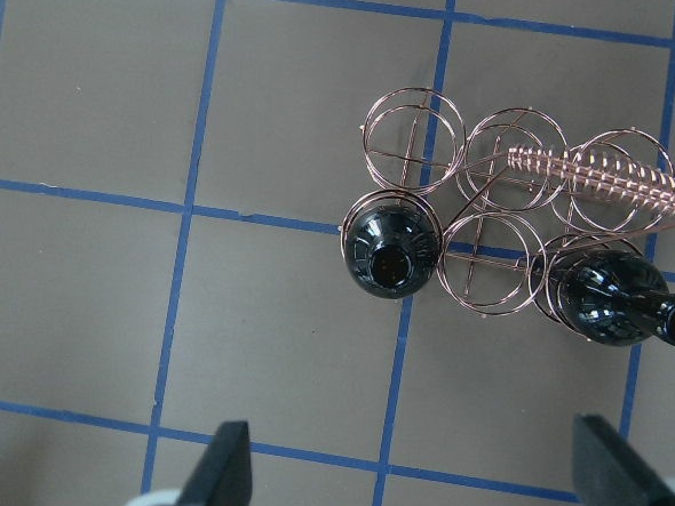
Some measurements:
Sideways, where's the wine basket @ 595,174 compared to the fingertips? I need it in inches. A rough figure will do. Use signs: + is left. -3
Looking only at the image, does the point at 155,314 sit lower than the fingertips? no
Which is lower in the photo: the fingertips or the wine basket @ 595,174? the fingertips
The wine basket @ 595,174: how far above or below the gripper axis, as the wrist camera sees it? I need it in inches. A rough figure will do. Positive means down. -3
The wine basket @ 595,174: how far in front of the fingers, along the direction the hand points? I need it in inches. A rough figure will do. 3
